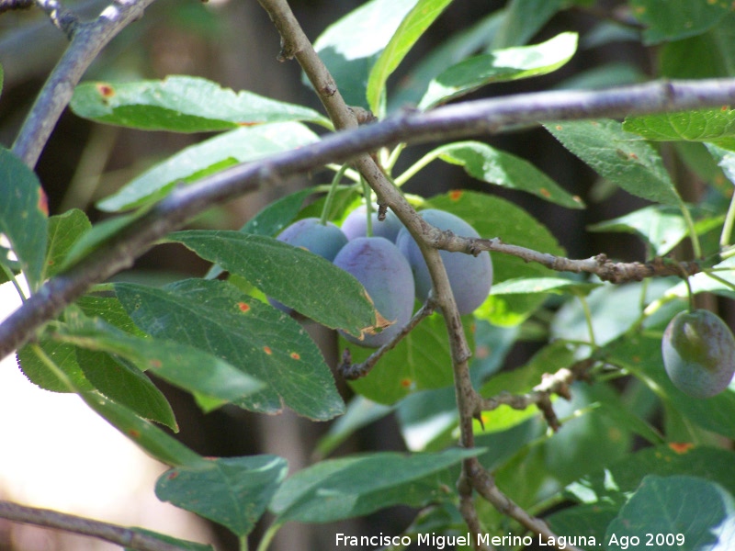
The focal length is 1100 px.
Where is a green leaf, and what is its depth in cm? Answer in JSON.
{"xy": [181, 105], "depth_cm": 31.1}
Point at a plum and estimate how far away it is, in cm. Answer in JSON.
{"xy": [380, 283], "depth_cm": 28.1}
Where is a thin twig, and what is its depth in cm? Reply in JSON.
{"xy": [541, 393], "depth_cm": 32.3}
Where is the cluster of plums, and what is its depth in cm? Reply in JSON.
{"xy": [393, 264], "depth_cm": 28.3}
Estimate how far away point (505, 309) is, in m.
0.369
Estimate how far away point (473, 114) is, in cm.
19.6
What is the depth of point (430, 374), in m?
0.352
